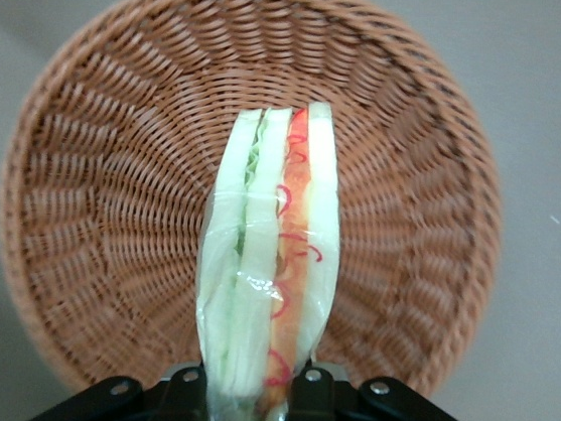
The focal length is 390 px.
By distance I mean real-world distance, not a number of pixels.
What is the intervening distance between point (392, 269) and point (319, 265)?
0.143 metres

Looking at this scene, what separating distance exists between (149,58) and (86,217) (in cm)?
11.6

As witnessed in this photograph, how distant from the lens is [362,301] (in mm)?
265

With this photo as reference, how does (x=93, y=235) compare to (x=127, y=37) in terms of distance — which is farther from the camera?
(x=93, y=235)

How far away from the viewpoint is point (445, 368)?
8.79 inches

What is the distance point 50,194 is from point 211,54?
13.5cm

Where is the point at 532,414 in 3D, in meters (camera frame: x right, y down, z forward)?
(0.190, 0.154, 0.283)

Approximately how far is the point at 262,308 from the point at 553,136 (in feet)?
0.808

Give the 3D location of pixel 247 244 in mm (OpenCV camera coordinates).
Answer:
(-12, 12, 138)

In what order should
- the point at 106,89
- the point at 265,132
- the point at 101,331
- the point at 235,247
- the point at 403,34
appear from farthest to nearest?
the point at 101,331
the point at 106,89
the point at 403,34
the point at 265,132
the point at 235,247

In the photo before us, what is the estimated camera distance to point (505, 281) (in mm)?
273

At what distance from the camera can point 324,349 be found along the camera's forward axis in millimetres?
272

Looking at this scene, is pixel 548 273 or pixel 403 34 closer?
pixel 403 34

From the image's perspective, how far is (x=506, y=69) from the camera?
10.12 inches

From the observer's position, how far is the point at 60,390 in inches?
12.11

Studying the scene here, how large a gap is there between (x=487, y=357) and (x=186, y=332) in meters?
0.222

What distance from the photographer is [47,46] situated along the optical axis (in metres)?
0.278

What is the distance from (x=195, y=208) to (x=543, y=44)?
25.6 cm

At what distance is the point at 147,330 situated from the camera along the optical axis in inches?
11.08

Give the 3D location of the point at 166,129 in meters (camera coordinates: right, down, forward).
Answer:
(-0.076, -0.054, 0.264)

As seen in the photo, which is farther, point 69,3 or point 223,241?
point 69,3

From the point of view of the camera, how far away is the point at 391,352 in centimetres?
25.0

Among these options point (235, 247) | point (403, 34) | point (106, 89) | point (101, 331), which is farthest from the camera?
point (101, 331)
